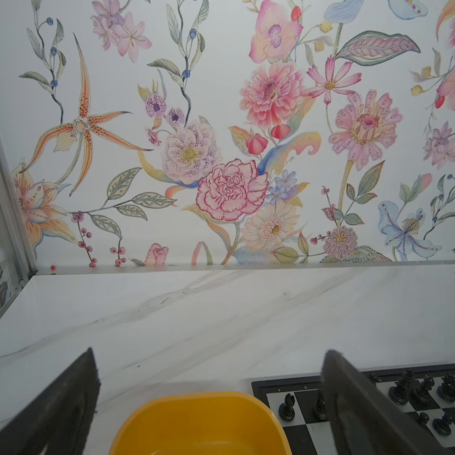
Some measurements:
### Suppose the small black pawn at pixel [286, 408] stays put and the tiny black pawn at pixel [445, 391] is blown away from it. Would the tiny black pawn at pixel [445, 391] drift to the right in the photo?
Yes

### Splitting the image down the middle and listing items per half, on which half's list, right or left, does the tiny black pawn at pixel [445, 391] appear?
Right

